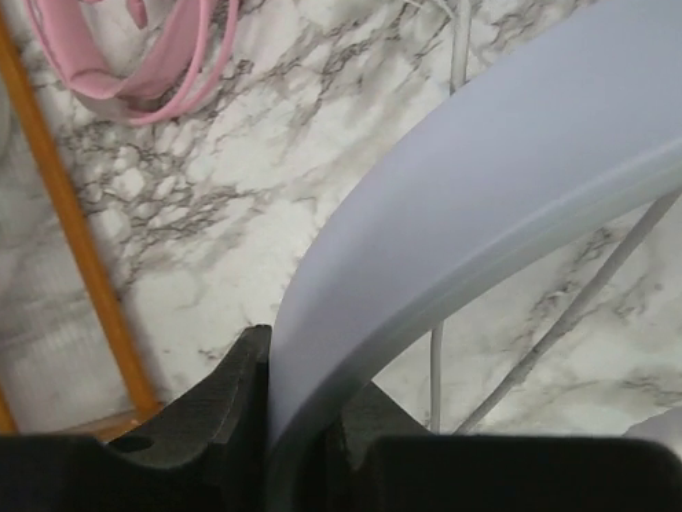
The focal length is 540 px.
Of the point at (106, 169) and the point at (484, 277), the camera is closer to the point at (484, 277).
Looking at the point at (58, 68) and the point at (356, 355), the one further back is the point at (58, 68).
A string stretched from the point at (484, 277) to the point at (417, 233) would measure 12 millimeters.
